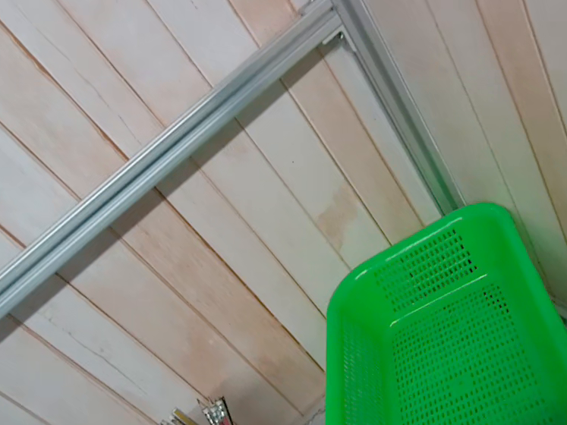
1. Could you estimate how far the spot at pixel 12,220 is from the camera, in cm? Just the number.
61.9
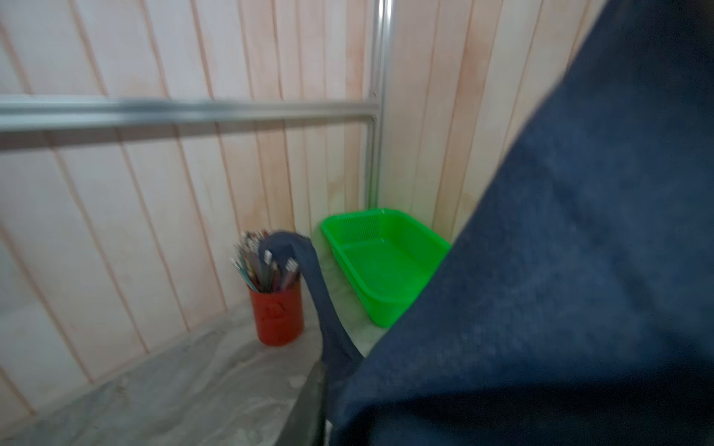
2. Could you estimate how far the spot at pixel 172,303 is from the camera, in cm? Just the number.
45.7
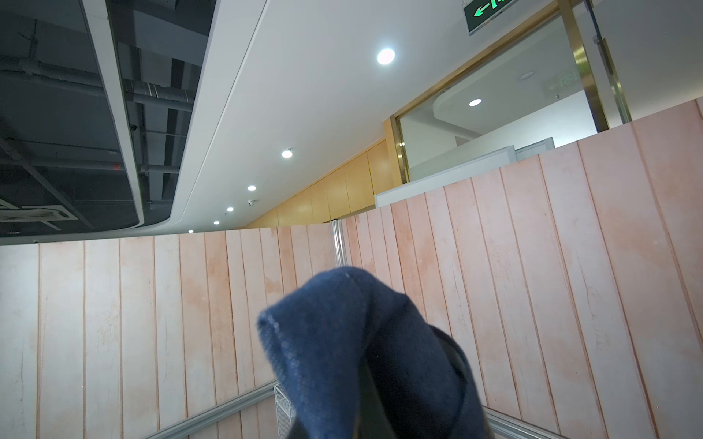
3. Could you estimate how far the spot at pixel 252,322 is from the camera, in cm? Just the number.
81.3
